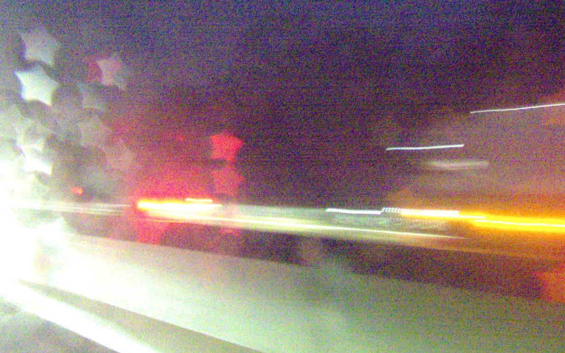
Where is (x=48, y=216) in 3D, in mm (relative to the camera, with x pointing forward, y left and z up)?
(9810, 5152, -868)

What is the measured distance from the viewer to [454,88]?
62.0 metres

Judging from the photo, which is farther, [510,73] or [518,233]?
[510,73]

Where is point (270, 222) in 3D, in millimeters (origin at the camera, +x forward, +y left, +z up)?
(23044, 639, -2247)

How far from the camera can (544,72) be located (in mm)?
29421

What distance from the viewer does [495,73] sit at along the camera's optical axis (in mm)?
33514

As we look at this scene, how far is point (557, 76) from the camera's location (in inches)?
1148

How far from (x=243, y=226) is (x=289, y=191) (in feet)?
118

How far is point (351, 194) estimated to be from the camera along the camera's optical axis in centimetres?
4185

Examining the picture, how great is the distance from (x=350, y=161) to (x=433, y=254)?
38.0 meters

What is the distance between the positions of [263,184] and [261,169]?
13.3 m

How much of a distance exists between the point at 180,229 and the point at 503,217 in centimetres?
1095

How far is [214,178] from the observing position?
2007 inches

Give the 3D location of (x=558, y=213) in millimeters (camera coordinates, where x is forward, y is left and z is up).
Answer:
(12971, -7389, -967)

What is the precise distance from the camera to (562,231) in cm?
1287

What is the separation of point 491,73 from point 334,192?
1628cm

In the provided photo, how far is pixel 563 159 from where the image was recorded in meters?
13.0

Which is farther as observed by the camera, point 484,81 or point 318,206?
point 318,206

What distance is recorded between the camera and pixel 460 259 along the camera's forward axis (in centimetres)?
1085

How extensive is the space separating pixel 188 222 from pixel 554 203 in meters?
11.3

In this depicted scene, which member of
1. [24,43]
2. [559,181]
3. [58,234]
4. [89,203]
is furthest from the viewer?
[89,203]

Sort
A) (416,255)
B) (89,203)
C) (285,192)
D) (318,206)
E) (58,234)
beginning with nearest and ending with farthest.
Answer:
(58,234) < (416,255) < (318,206) < (285,192) < (89,203)

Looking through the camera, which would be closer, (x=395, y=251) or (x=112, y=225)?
(x=112, y=225)
